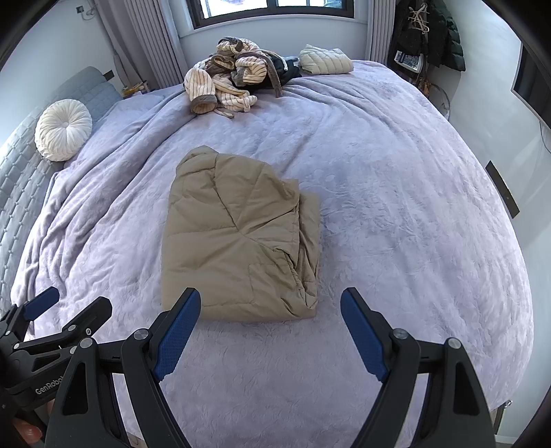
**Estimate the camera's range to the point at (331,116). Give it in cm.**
58 centimetres

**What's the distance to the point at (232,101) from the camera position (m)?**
0.66 metres

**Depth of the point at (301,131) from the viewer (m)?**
0.56 metres

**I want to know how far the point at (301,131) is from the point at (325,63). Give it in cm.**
50 centimetres

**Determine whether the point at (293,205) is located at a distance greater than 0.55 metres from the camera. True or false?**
False

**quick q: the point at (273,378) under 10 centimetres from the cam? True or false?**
False

